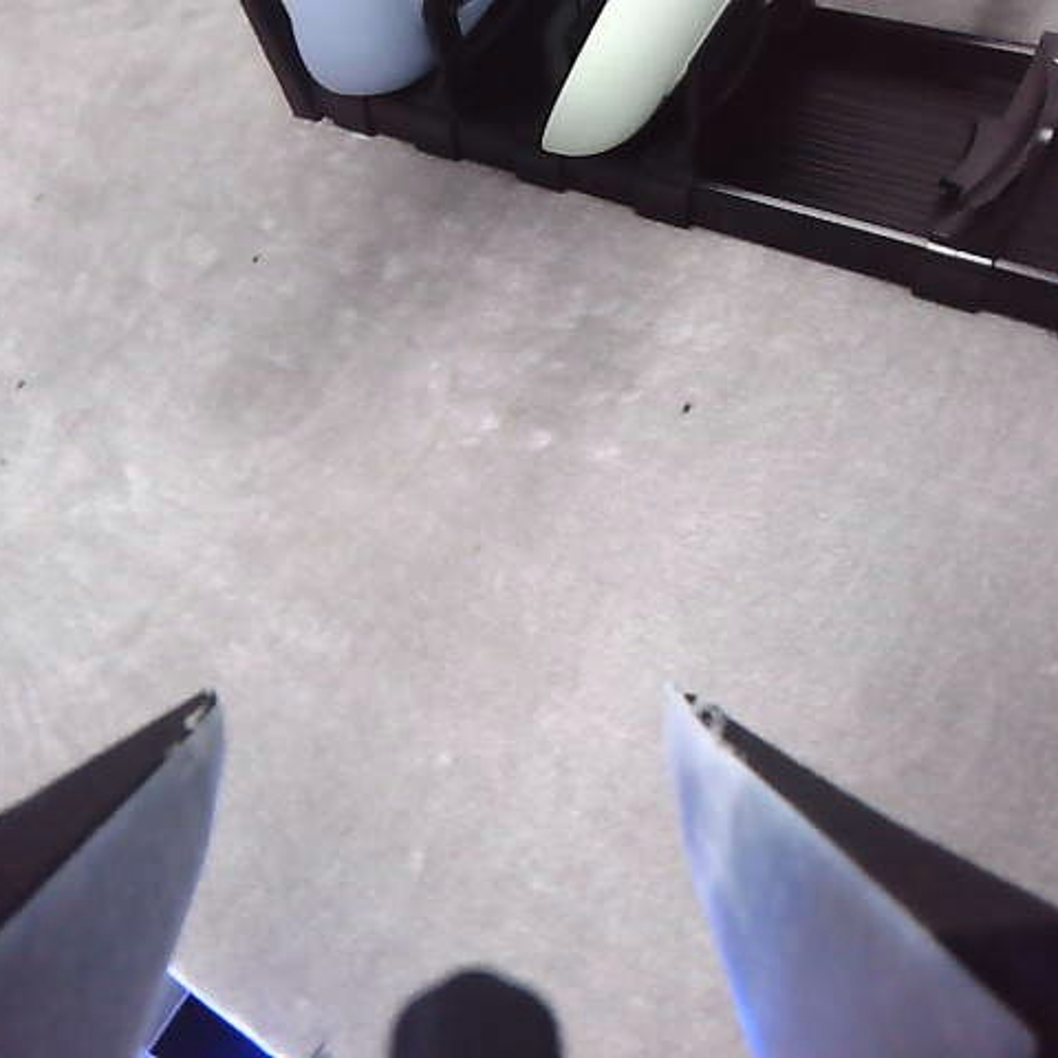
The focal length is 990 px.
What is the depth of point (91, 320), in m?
0.469
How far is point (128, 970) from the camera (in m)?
0.101
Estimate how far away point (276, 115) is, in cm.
50.7
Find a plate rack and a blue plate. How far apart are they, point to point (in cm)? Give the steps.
Plate rack: at (887, 166), depth ≈ 39.1 cm
Blue plate: at (360, 40), depth ≈ 39.6 cm
Gap across the image ≈ 21.3 cm
Depth gap = 39.6 - 39.1 = 0.5 cm
Total distance = √(gap across the image² + depth gap²) = √(21.3² + 0.5²) = 21.3 cm
